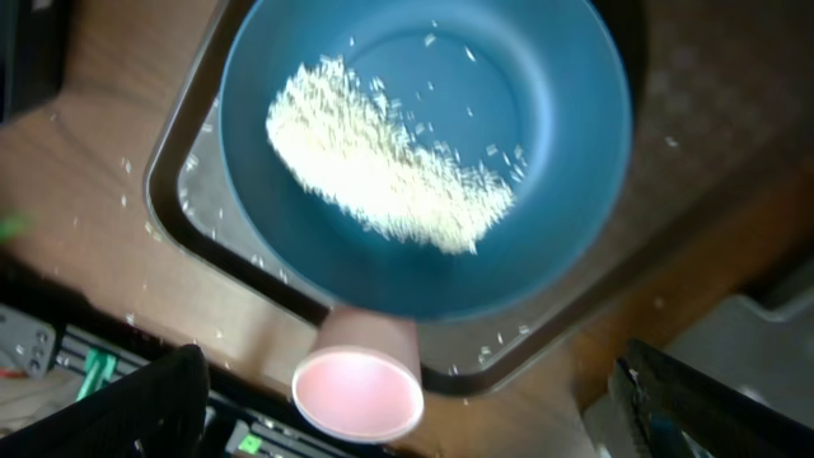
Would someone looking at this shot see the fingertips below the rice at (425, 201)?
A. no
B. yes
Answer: B
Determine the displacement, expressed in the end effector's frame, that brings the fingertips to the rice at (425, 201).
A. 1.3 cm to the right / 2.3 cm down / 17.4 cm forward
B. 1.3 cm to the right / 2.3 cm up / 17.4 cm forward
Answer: A
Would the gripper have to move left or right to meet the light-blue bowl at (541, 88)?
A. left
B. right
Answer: B
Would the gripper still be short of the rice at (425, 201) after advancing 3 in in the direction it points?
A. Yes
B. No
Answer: A
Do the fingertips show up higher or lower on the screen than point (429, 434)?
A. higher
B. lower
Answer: A
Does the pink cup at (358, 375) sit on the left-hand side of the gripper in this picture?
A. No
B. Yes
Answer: B
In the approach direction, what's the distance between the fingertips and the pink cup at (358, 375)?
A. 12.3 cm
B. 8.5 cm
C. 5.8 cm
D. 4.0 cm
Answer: A
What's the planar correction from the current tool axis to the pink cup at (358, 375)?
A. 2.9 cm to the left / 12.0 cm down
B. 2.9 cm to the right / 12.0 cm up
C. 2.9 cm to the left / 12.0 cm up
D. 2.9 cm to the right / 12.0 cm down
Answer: A
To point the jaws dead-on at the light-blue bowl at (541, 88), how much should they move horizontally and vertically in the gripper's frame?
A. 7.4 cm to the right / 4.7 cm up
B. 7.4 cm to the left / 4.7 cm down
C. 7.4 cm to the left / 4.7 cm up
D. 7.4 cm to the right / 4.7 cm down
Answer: A
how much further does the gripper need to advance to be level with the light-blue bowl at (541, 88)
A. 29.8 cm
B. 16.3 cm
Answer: B
